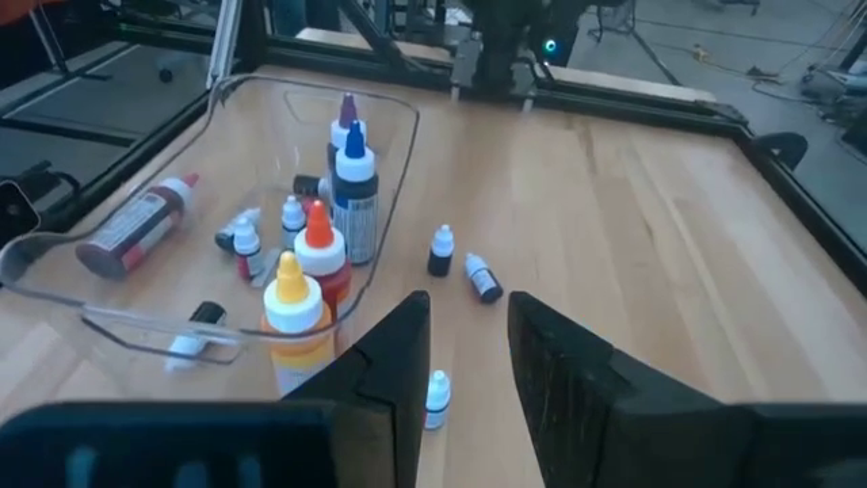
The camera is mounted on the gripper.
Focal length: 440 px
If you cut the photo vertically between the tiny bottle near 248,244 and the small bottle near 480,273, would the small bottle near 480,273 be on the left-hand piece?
no
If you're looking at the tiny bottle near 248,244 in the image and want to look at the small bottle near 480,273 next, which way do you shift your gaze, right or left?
right
